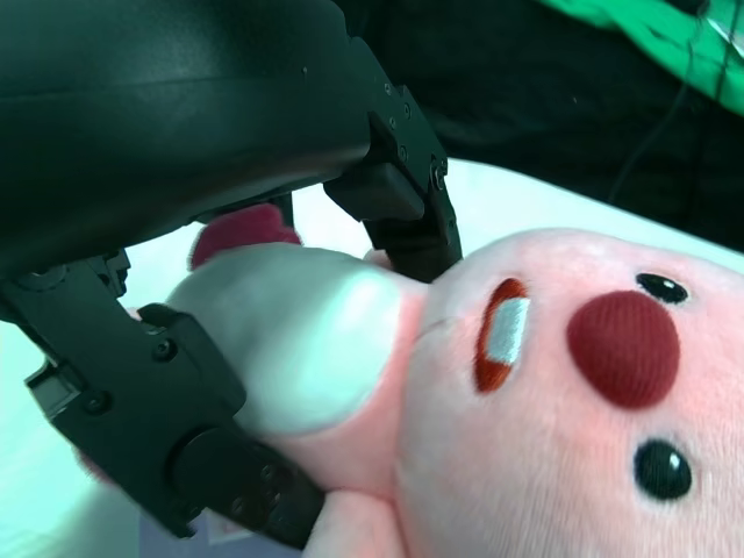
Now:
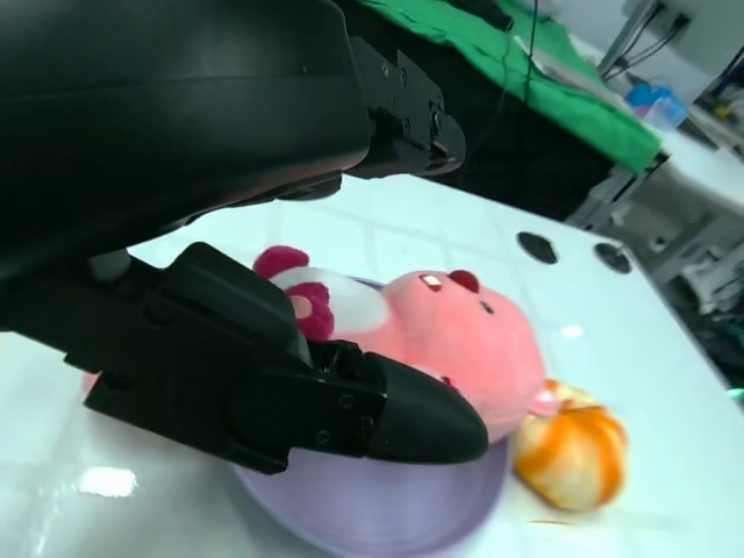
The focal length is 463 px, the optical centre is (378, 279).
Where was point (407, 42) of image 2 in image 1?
[557, 25]
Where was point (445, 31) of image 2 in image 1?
[610, 11]
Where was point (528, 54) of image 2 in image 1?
[727, 39]
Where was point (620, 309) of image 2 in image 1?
out of view
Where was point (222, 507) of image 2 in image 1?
out of view
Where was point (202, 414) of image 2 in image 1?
on the gripper
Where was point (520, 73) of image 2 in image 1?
[712, 61]
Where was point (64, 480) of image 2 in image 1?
out of view
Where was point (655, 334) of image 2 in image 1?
out of view
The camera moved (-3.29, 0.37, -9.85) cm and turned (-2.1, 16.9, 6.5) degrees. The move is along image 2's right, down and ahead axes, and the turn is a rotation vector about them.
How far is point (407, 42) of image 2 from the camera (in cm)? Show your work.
Match in image 1: (557, 25)
Lens distortion: small
Corrected for the turn = (557, 25) rotated by (2.1, -16.9, -6.5) degrees = (386, 7)
Shift in y = 7 - 42 = -35 px
Pixels from centre = 7 - 279 = -272 px
Depth = (focal length * move down - pixels from centre * move ahead) / shift = (463 * 0.37 - (-272) * (-9.85)) / (-35) = (171.31 - 2679.2) / (-35) = -2507.89 / (-35) = 71.7 cm
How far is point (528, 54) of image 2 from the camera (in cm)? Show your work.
Match in image 1: (727, 39)
Lens distortion: small
Corrected for the turn = (727, 39) rotated by (2.1, -16.9, -6.5) degrees = (527, 28)
Shift in y = 28 - 54 = -26 px
Pixels from centre = 28 - 279 = -251 px
Depth = (focal length * move down - pixels from centre * move ahead) / shift = (463 * 0.37 - (-251) * (-9.85)) / (-26) = (171.31 - 2472.35) / (-26) = -2301.04 / (-26) = 88.5 cm
